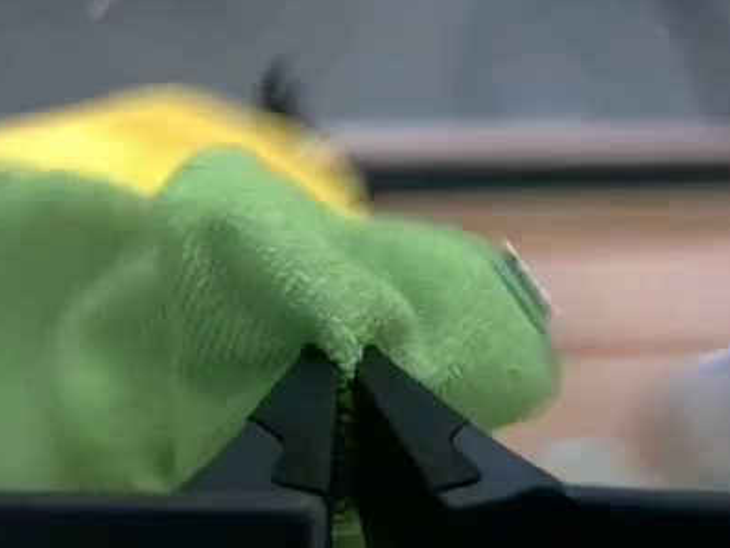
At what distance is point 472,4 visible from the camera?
1.561 meters

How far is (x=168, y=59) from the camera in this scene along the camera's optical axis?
1.323 meters

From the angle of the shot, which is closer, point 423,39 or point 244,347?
point 244,347

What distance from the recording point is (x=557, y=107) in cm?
147.3

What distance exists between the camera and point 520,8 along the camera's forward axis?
5.200ft

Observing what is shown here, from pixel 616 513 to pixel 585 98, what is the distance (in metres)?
1.606

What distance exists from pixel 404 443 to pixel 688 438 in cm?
29.1

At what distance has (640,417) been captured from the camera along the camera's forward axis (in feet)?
1.049

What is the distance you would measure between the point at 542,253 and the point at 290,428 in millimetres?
298

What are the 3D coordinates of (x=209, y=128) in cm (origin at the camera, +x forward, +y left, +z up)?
(31.5, 8.4, 7.9)

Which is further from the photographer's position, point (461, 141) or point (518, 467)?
point (461, 141)

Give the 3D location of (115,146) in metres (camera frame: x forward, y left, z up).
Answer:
(0.301, 0.132, 0.067)

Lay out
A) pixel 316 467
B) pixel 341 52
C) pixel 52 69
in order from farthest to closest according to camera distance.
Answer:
pixel 341 52
pixel 52 69
pixel 316 467

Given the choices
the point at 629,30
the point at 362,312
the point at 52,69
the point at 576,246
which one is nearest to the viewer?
the point at 362,312

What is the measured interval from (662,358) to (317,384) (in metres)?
0.299

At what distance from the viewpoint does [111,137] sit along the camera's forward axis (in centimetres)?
30.4

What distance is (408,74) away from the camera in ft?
4.721

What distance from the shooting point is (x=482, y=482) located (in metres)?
0.063

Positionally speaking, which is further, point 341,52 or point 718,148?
point 341,52

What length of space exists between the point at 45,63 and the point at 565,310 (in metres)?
1.329

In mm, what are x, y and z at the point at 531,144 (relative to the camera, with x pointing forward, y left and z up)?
(363, -96, 76)

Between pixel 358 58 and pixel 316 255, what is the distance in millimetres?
1420

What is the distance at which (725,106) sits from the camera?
1563 mm
